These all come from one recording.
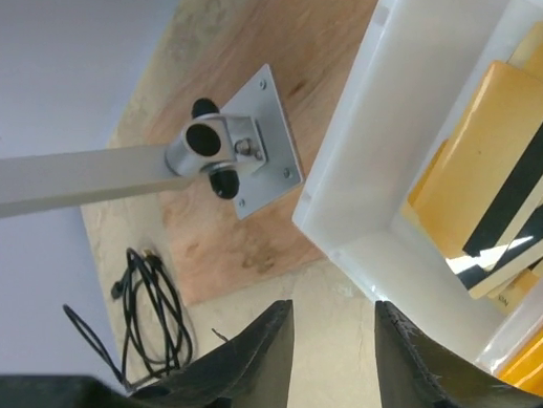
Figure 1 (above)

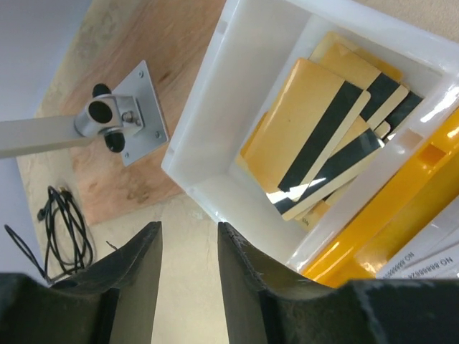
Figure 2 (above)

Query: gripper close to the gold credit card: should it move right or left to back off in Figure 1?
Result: left
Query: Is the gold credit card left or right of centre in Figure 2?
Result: right
